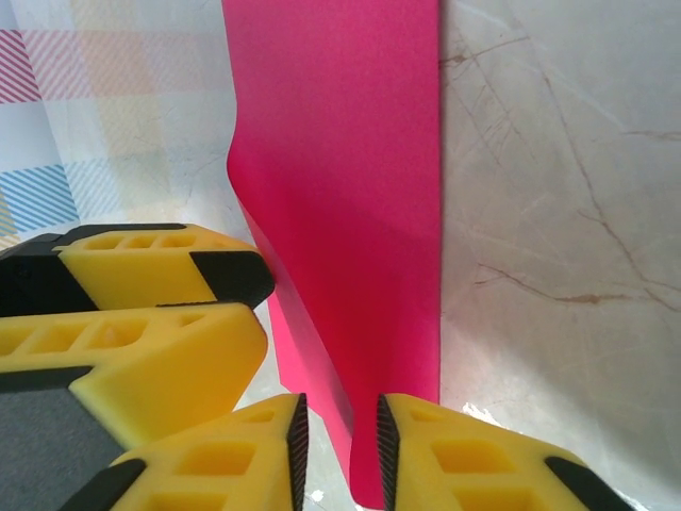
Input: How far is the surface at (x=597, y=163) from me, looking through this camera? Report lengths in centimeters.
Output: 7.1 centimeters
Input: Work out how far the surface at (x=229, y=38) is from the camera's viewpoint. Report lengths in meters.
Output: 0.149 meters
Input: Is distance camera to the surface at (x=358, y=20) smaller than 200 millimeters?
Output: yep
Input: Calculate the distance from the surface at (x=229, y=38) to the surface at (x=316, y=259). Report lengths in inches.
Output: 3.3 inches
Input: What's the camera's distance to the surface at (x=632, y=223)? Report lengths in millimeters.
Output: 70 millimeters
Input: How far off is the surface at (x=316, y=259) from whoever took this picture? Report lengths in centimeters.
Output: 14.6 centimeters
